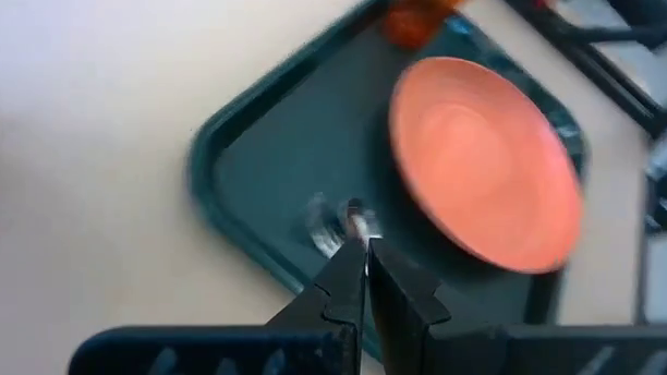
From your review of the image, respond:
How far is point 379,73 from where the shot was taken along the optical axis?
430 mm

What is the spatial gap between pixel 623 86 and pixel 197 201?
80.9 centimetres

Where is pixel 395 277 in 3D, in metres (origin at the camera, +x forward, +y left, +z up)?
(0.076, -0.013, -0.019)

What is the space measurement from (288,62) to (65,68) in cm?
19.2

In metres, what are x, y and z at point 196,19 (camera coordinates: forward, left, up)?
(0.354, 0.138, 0.169)

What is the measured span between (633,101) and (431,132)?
1.817ft

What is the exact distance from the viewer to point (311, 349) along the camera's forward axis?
0.113 feet

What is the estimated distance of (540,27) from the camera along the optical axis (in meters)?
0.655

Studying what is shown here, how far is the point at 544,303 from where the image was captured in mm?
388

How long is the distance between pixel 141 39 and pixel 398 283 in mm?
349

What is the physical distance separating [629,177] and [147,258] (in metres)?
0.725

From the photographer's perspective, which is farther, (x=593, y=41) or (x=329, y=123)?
(x=593, y=41)

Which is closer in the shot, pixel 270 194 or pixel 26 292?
pixel 26 292

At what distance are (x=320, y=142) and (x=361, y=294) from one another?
293 millimetres

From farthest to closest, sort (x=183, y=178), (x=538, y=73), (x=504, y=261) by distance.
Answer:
1. (x=538, y=73)
2. (x=504, y=261)
3. (x=183, y=178)

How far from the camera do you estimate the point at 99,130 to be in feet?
0.910

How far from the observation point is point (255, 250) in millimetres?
283

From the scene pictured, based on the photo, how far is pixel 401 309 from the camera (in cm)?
7.0

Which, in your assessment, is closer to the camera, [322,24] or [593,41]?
[322,24]

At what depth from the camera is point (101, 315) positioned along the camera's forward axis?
232 millimetres

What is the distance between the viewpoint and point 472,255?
1.235 feet

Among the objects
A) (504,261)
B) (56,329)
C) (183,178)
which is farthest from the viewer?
(504,261)

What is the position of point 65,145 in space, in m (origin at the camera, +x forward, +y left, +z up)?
(0.263, 0.201, 0.032)
